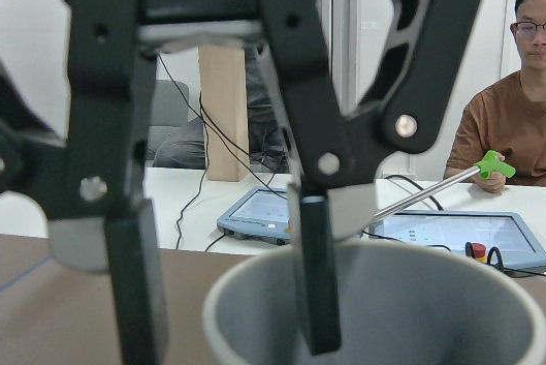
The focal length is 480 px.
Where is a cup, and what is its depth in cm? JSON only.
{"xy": [437, 325], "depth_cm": 14.9}
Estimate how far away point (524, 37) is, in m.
1.40
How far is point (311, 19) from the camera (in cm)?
10.2
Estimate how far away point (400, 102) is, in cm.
11.3
